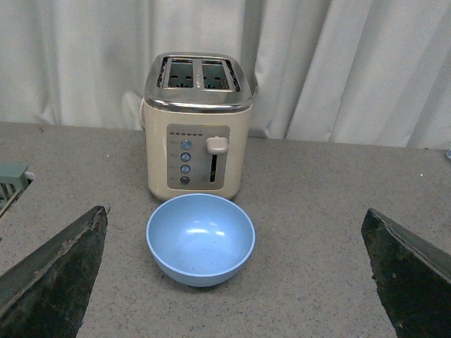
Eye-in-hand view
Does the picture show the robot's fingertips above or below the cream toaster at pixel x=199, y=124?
below

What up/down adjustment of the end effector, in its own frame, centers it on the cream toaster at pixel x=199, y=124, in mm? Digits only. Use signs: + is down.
96

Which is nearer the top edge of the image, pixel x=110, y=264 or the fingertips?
the fingertips

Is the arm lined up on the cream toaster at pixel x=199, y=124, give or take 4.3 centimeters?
no

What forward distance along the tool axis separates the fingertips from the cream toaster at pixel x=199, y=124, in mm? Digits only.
298

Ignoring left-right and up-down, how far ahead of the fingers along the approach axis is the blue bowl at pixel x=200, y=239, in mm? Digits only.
246

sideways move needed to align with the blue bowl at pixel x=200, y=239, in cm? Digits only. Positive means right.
-1.3

